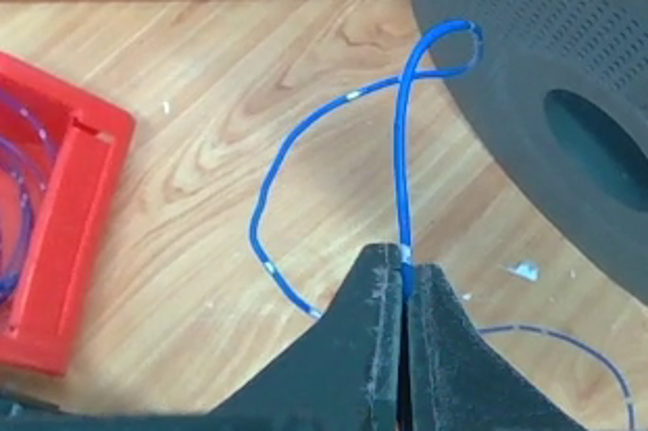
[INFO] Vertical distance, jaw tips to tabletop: 24.8 centimetres
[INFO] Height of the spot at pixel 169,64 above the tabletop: 0.0 centimetres
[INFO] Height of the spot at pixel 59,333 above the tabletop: 3.0 centimetres
